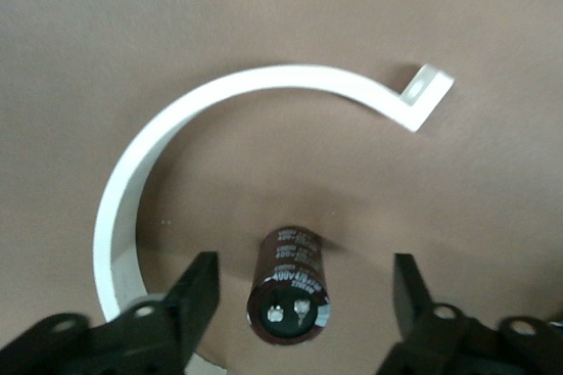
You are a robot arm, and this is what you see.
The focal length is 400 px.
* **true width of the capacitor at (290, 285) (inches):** 1.0
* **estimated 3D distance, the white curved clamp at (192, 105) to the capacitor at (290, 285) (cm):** 7.4
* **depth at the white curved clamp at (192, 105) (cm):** 14.5
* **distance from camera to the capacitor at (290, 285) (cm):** 13.9
